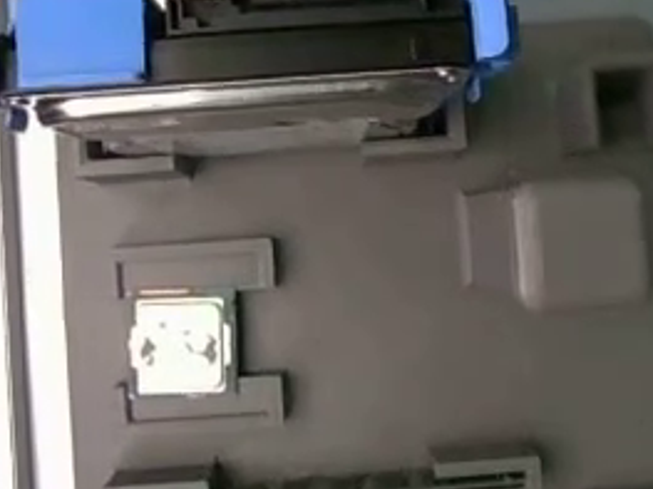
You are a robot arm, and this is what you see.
The scene depth at the grey moulded tray @ (540, 388) is 35 cm.
The point at (60, 110) appears at a camera distance of 21 cm.
The point at (525, 433) is at a depth of 35 cm.
From the viewpoint of this photo, the point at (500, 40) is 19 cm away.
From the lens, the point at (80, 366) is about 35 cm away.
Along the camera's viewing axis, the point at (224, 314) is 34 cm out.
From the viewpoint of this photo, the point at (88, 142) is 31 cm away.
The photo places the point at (490, 170) at a depth of 35 cm.
